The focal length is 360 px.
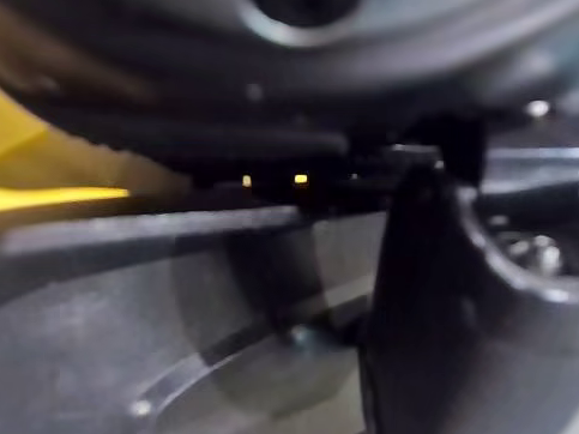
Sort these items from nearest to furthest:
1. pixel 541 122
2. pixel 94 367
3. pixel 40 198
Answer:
pixel 541 122 → pixel 94 367 → pixel 40 198

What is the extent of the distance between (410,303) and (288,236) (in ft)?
0.12

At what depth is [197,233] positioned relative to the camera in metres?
0.08

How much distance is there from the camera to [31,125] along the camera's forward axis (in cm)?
10.5

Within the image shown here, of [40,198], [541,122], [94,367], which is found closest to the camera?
[541,122]

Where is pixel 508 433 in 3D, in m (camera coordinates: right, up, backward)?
(0.036, -0.035, -0.055)

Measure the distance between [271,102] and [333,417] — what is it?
0.321ft

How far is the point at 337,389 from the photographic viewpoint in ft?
0.34

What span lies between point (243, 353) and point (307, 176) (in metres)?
0.05

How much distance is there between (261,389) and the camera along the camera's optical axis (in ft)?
0.32

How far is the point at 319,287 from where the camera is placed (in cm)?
9.6

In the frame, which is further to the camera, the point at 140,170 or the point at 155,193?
the point at 140,170

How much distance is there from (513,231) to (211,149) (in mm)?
51

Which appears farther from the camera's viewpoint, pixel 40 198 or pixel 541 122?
pixel 40 198

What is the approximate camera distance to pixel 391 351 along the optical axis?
2.66 inches

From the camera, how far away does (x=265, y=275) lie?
89 mm

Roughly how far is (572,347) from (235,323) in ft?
0.22

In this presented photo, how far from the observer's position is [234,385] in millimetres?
93

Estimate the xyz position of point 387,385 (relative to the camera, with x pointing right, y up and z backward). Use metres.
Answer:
(0.020, -0.034, -0.070)

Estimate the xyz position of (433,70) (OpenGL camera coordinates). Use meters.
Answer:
(0.019, 0.019, -0.046)

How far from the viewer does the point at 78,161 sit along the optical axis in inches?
4.28

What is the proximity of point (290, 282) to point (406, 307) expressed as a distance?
0.120 ft

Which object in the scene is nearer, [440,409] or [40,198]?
[440,409]
